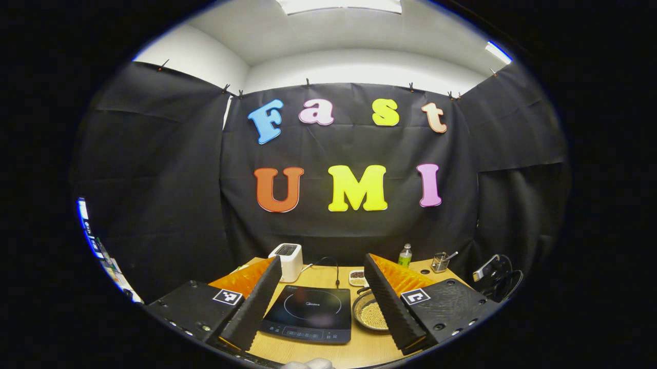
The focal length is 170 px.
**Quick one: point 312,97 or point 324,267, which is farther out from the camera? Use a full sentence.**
Given point 324,267 and point 312,97, the farther one from the lens is point 312,97.

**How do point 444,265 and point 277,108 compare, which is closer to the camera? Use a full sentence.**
For point 444,265 versus point 277,108, closer to the camera is point 444,265.

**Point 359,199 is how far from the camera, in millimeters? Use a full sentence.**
From the viewpoint of this photo, point 359,199 is 889 mm away.

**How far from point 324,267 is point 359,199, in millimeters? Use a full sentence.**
distance from point 359,199 to point 324,267 is roughly 467 mm

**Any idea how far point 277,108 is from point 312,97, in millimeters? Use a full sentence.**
The 3D distance between point 277,108 and point 312,97 comes to 242 mm.

